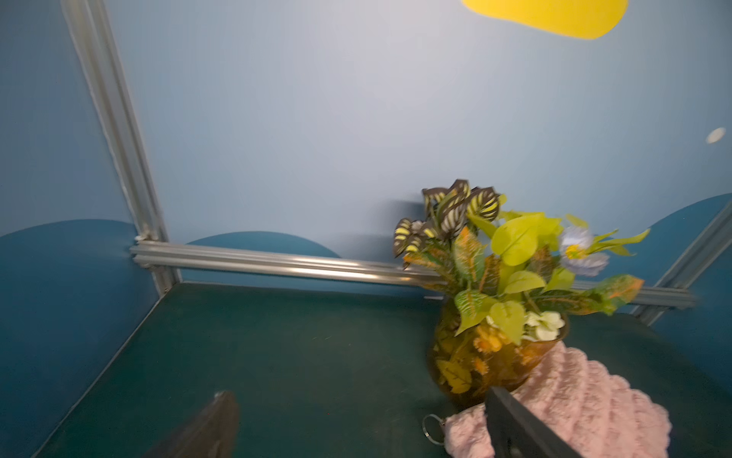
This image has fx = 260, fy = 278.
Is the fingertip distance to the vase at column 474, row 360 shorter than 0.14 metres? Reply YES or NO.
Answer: NO
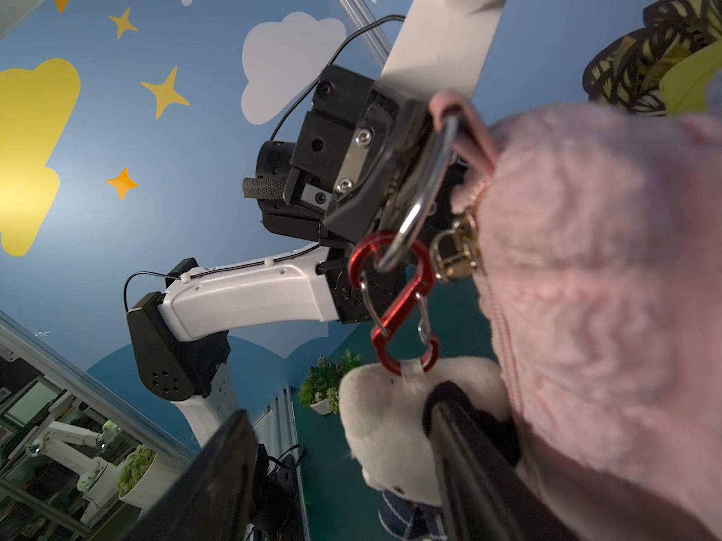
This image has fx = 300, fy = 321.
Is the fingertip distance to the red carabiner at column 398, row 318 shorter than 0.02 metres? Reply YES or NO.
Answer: NO
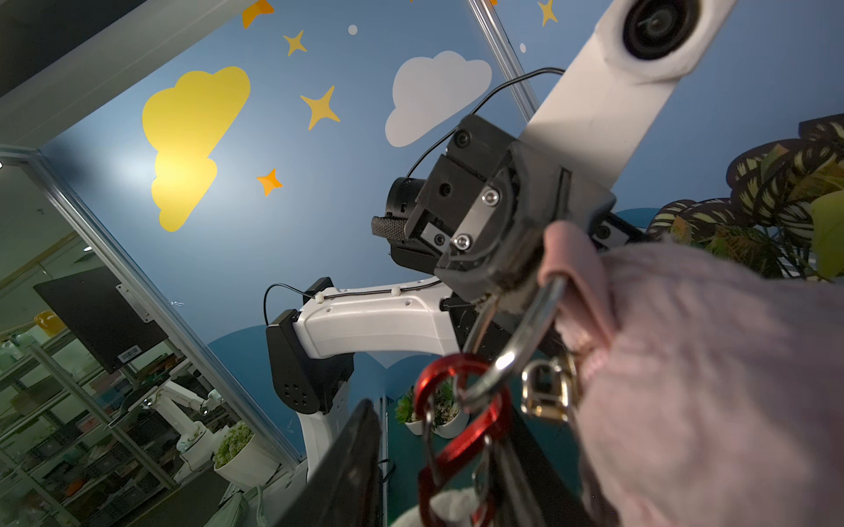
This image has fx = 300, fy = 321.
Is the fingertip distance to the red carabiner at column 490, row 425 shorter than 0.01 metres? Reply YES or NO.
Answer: NO
